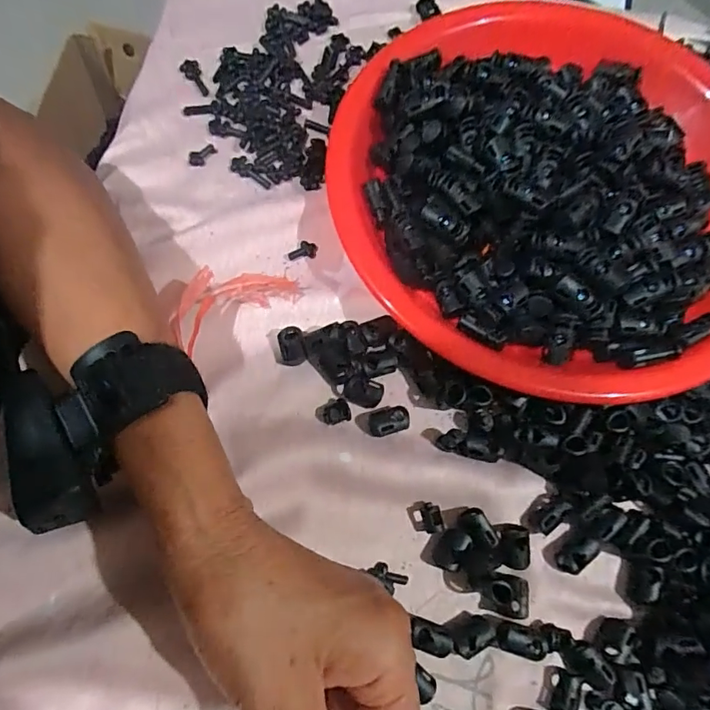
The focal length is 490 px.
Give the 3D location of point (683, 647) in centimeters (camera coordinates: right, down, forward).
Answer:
(14.6, 13.4, 23.1)

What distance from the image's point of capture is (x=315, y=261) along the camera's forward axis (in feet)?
0.968

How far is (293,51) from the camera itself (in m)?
0.343

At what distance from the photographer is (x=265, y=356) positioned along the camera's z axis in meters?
0.269

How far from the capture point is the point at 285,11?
13.85 inches

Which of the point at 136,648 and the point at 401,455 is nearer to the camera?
the point at 136,648

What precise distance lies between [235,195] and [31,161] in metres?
0.114

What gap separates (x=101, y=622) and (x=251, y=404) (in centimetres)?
12.7

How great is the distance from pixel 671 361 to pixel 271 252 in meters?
0.220

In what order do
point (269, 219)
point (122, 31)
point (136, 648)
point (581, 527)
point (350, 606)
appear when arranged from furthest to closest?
point (122, 31) → point (269, 219) → point (581, 527) → point (136, 648) → point (350, 606)

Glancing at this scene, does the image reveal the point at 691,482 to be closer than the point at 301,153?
Yes

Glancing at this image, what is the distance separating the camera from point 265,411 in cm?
25.8

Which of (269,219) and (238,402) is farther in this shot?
(269,219)

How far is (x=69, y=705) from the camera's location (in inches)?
7.42

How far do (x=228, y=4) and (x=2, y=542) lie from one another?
1.224 feet

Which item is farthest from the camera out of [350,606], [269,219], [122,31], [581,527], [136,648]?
[122,31]

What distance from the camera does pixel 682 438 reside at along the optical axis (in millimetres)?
272

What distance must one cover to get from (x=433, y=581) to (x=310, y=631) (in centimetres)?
10.1

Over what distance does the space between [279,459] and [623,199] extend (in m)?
0.228

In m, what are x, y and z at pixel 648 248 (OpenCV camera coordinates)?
(0.150, -0.053, 0.286)

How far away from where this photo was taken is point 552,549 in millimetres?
257

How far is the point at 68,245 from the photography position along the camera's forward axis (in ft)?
0.674

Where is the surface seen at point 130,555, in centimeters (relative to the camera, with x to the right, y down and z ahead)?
(-11.0, 9.8, 21.6)
